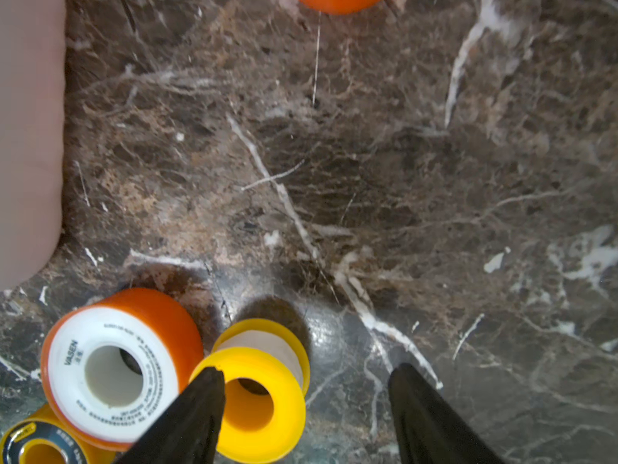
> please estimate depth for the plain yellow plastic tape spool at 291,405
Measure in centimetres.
Maybe 12.0cm.
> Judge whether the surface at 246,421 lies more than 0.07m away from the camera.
yes
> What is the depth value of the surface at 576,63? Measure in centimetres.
It's about 11.8cm away.
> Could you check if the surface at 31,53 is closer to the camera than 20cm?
yes
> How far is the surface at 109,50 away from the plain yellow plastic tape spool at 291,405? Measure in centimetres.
It comes to 18.6cm.
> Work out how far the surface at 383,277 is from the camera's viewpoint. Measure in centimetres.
It's about 13.6cm away.
